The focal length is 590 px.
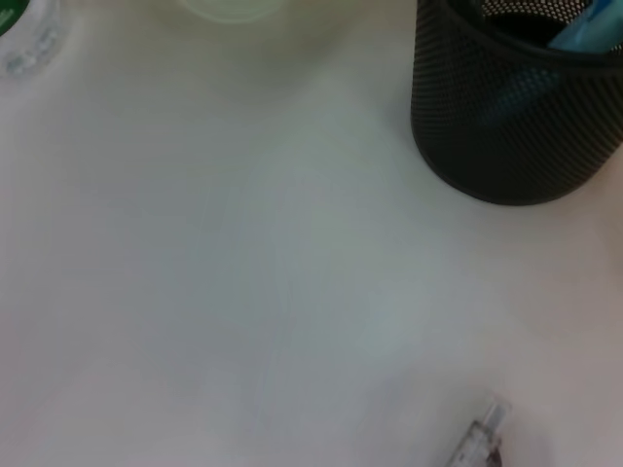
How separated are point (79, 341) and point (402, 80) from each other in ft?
0.549

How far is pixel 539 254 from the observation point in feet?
0.719

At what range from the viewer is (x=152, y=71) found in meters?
0.262

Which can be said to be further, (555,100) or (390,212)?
(390,212)

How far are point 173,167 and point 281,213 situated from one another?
0.051 metres

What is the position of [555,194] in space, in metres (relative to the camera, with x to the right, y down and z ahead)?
(0.087, -0.015, 0.217)

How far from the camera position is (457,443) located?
0.673ft

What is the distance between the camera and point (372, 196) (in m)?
0.234

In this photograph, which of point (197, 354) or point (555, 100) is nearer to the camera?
point (555, 100)

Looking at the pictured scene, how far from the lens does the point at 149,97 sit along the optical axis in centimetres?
25.9

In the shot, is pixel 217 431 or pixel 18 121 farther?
pixel 18 121

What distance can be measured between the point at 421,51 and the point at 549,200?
0.079 meters

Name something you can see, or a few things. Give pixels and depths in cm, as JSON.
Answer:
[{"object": "pen holder", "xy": [516, 127], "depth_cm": 17.7}]

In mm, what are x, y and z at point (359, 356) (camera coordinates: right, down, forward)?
(15, 45, 218)

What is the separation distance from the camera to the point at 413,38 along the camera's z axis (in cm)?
24.9

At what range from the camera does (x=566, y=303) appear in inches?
8.40

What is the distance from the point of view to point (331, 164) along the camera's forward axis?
0.239m

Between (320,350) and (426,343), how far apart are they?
0.128 feet
